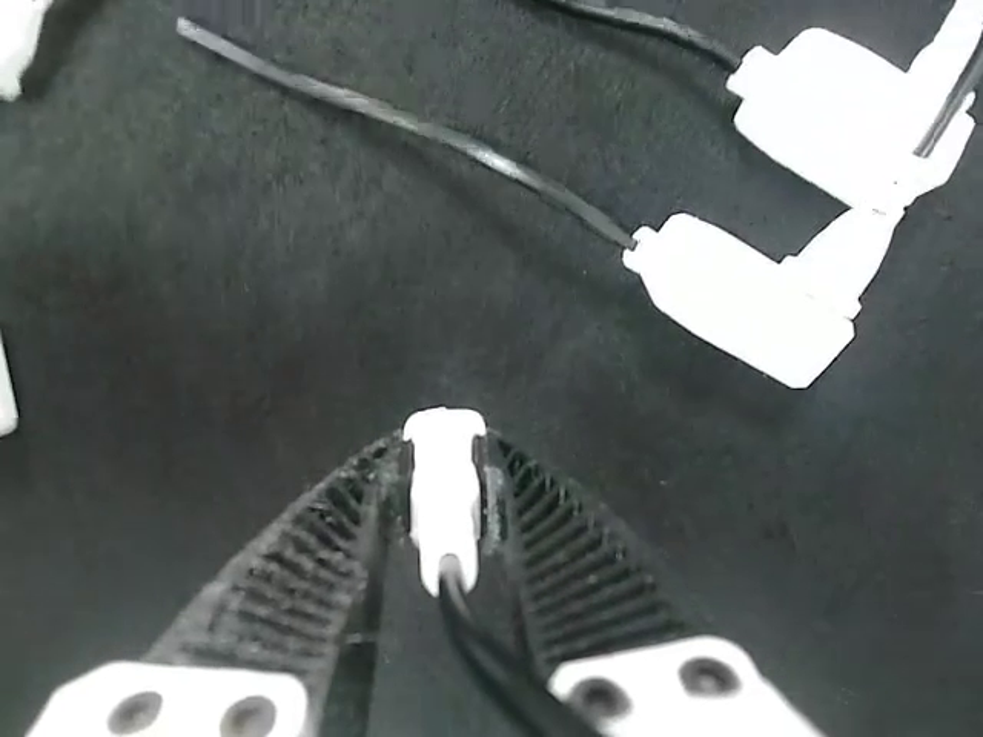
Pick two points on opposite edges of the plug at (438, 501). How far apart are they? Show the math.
Real size ≈ 1.2 cm
Endpoints: (410, 501), (481, 501)
Size in the image = 481 - 410 = 71 px
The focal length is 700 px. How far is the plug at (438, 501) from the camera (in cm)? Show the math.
Distance from the camera = focal length · real size / size in the image = 700 · 1.2 / 71 = 11.8 cm
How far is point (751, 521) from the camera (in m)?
0.200
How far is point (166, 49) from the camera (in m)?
0.184
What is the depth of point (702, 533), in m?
0.199
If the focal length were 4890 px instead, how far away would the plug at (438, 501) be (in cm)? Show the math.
Distance from the camera = focal length · real size / size in the image = 4890 · 1.2 / 71 = 82.6 cm
